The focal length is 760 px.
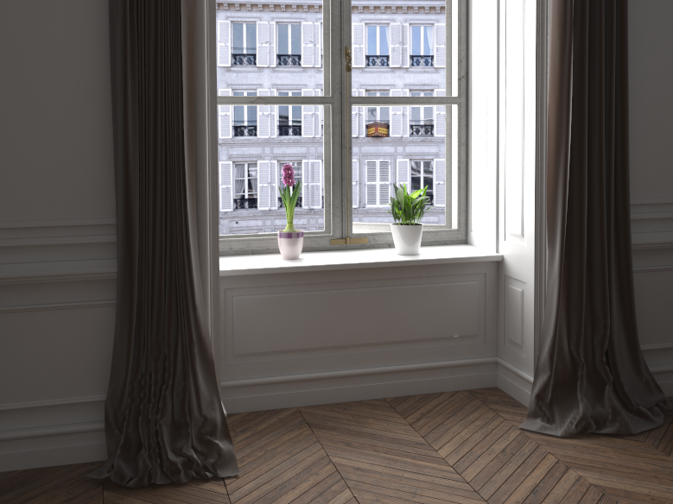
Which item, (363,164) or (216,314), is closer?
(216,314)

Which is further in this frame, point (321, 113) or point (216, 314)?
point (321, 113)

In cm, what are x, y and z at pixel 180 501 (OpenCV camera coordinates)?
(-56, 89, 286)

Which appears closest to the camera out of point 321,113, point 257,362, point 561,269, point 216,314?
point 216,314

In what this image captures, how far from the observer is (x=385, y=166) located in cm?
701

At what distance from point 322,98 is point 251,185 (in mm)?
2983

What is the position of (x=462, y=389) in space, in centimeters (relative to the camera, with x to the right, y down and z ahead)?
(64, 69, 402)

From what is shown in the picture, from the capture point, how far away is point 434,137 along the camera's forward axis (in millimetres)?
7008

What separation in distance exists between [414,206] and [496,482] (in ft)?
4.66

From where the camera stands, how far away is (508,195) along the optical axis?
383cm

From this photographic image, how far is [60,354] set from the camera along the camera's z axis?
3095 mm

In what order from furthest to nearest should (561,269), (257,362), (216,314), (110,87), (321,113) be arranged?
(321,113)
(257,362)
(561,269)
(216,314)
(110,87)

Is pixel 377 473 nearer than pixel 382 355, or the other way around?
pixel 377 473

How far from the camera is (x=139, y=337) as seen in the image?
3.07 m

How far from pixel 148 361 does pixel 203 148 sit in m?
0.88

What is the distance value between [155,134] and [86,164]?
300 mm

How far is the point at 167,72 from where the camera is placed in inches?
116

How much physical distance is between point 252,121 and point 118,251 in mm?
3853

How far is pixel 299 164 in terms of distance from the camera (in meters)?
6.87

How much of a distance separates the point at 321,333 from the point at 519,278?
100 centimetres

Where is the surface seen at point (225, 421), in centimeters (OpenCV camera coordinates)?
(-45, 68, 318)

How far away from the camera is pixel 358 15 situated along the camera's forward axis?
6.76 m

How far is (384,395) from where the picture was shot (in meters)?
3.90
